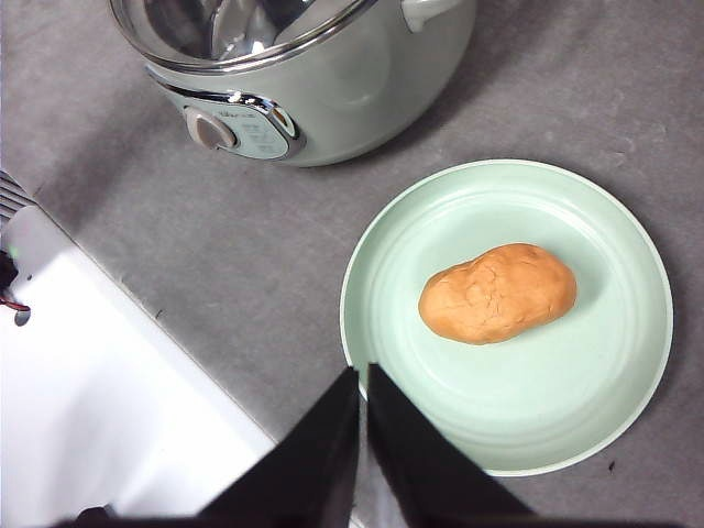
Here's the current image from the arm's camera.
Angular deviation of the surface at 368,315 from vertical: 56 degrees
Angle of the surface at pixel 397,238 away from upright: 57 degrees
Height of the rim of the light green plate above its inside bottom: 2.2 cm
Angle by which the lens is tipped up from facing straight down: 26 degrees
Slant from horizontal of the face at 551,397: 3 degrees
